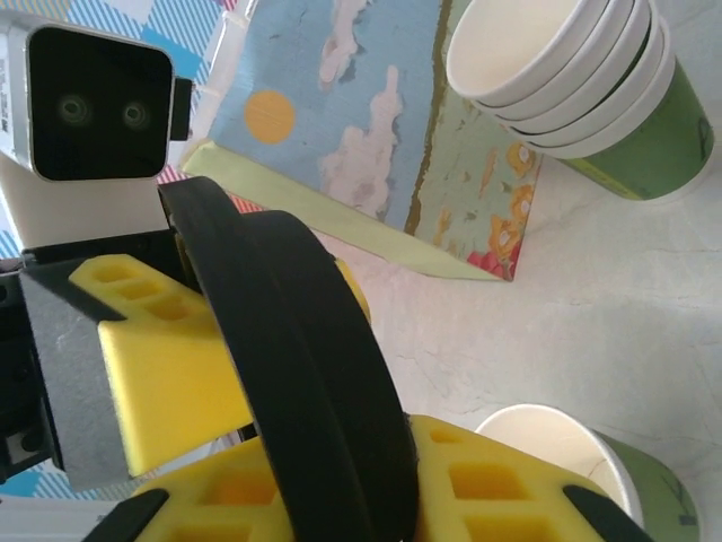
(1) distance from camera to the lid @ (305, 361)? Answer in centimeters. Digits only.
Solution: 6
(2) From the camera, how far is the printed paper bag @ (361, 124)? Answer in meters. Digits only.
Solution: 0.29
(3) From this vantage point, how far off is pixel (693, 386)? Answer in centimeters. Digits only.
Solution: 25
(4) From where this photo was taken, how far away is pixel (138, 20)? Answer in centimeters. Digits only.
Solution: 64
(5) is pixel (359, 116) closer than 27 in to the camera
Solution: Yes
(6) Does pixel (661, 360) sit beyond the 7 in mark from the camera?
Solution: Yes
